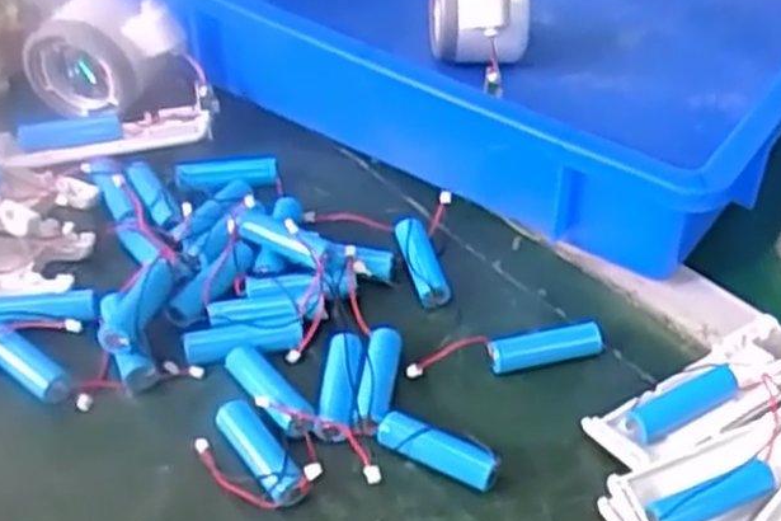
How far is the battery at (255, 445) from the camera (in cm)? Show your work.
Endpoints: (223, 404), (296, 501)
Physical span ≈ 4.7 cm
Apparent span = √((296 - 223)² + (501 - 404)²) = 121 px
Focal length ≈ 1000 px
Distance from the camera = focal length · physical span / apparent span = 1000 · 4.7 / 121 = 38.8 cm
